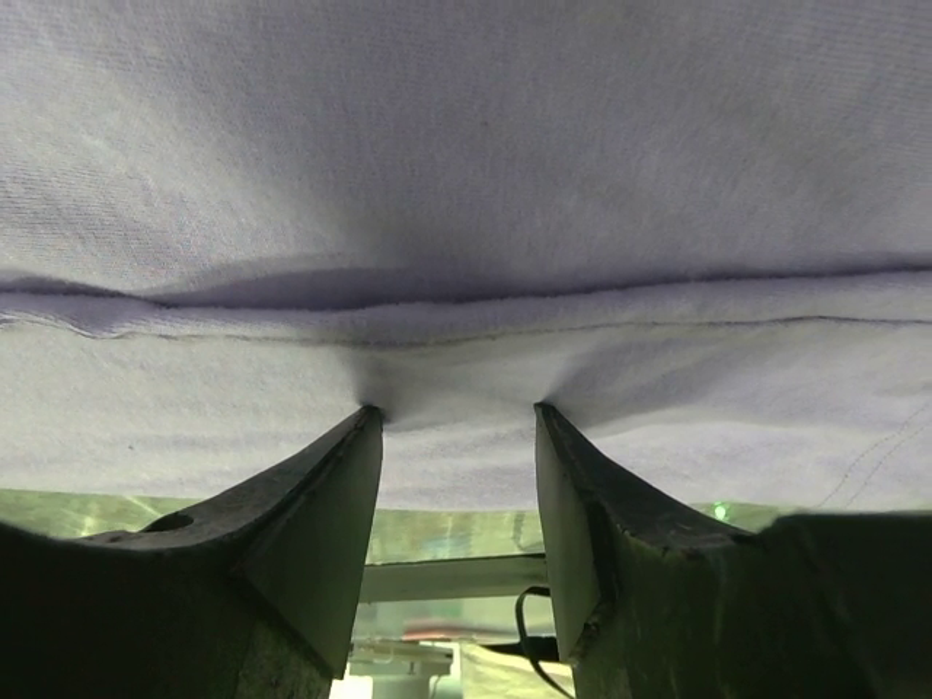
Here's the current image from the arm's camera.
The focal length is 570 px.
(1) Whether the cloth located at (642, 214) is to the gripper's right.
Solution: Yes
